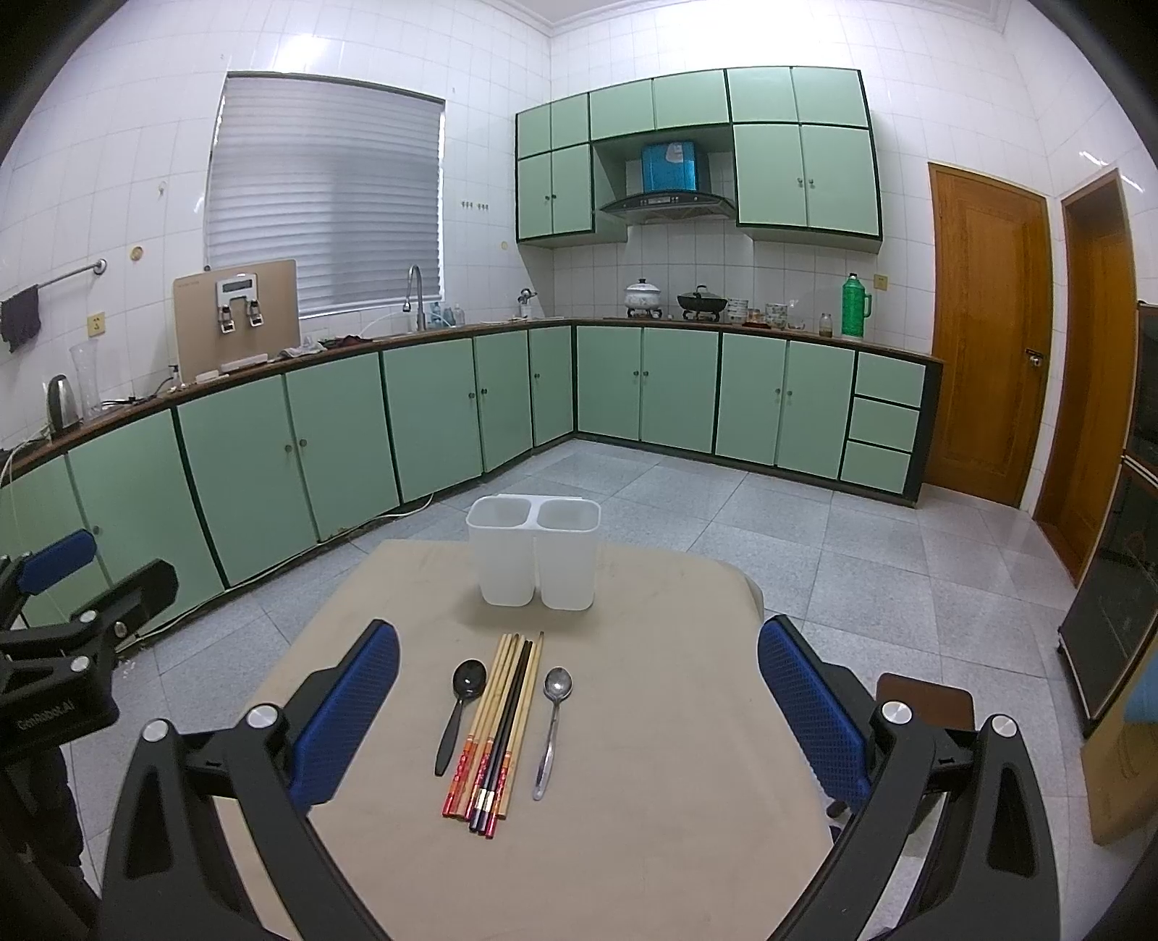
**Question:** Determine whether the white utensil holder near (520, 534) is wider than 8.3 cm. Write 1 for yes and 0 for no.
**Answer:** 1

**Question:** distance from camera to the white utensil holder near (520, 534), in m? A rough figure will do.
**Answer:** Approximately 0.48 m.

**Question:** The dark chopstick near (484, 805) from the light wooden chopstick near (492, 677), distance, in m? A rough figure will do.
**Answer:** Approximately 0.15 m.

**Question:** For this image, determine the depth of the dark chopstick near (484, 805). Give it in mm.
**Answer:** I'd estimate 287 mm.

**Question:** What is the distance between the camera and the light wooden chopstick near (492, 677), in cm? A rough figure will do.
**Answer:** Roughly 43 cm from the viewpoint.

